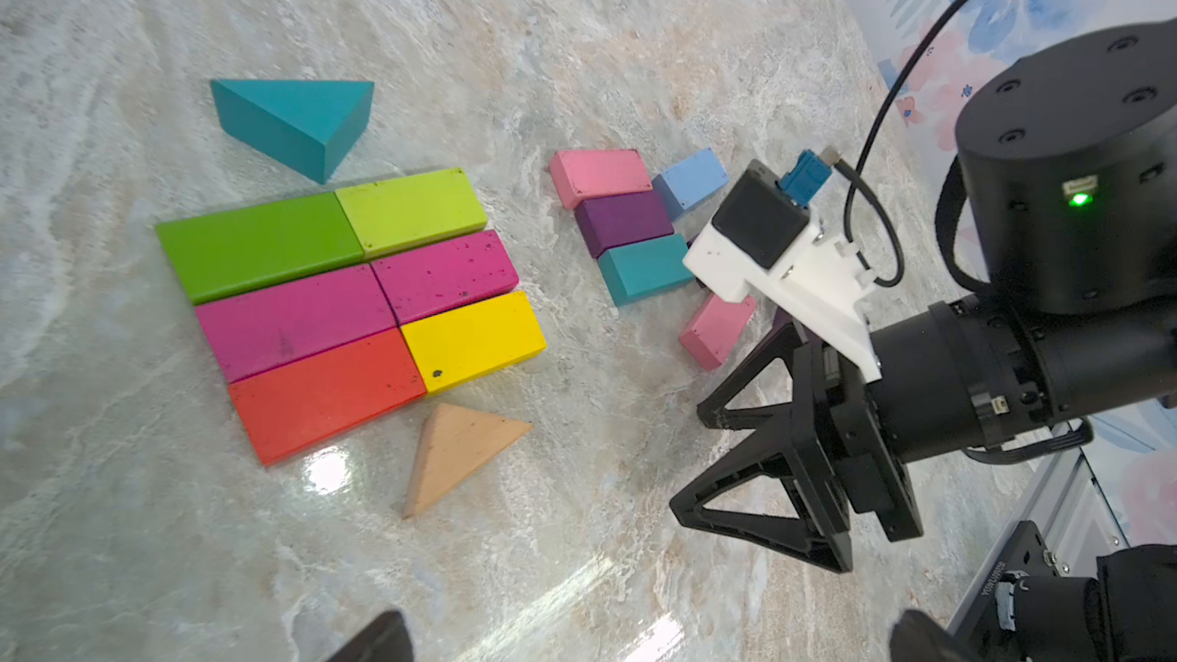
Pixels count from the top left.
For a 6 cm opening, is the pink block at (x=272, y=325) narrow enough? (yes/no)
yes

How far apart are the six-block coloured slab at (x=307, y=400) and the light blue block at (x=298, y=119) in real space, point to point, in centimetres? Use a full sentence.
distance from the six-block coloured slab at (x=307, y=400) to the light blue block at (x=298, y=119) is roughly 10.7 cm

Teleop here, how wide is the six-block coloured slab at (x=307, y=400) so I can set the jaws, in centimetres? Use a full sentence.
The six-block coloured slab at (x=307, y=400) has a width of 2.9 cm.

